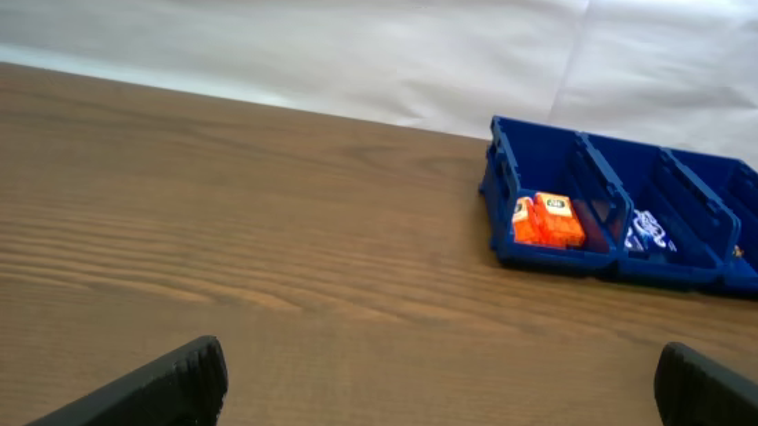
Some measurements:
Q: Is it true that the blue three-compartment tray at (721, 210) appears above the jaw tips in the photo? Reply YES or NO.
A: YES
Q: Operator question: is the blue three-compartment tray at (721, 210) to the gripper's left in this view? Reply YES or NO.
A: NO
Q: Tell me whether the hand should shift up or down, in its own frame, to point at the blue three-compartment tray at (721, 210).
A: down
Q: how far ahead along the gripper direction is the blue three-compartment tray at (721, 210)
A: around 293 millimeters
